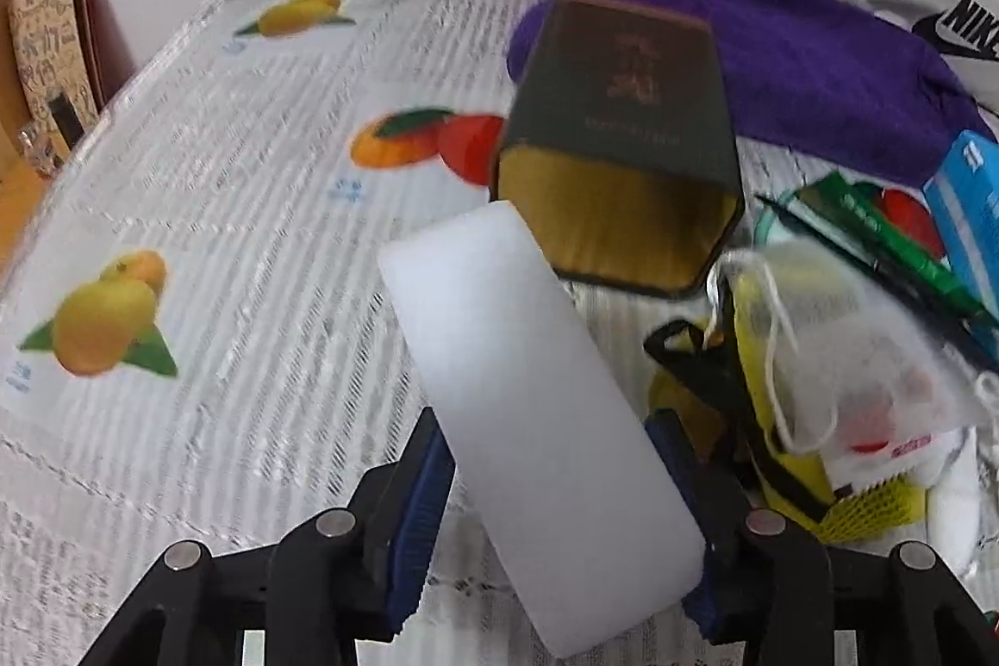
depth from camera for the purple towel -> About 0.244m.
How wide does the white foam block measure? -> About 0.030m.
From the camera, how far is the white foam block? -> About 0.078m.
